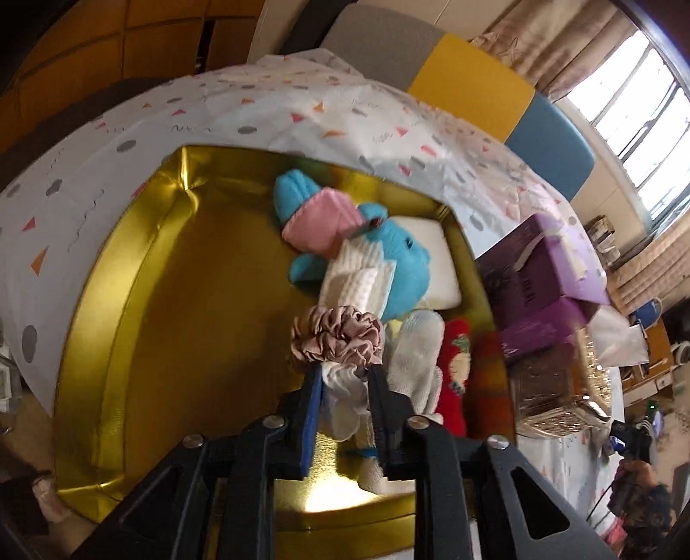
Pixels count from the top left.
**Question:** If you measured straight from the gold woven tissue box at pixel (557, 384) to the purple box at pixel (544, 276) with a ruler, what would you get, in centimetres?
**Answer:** 9.6 centimeters

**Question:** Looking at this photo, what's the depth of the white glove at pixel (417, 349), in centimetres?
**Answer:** 15.9 centimeters

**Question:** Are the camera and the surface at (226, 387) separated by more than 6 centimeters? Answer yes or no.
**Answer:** Yes

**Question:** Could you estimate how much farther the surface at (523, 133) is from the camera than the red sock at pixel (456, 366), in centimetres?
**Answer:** 52.6 centimeters

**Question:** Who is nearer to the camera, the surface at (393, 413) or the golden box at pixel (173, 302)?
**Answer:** The surface at (393, 413)

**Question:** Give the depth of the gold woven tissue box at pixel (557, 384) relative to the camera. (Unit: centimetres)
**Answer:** 16.0 centimeters

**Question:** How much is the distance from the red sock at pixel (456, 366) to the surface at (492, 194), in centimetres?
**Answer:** 56.2 centimeters

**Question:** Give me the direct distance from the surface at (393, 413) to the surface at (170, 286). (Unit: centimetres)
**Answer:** 17.5 centimeters

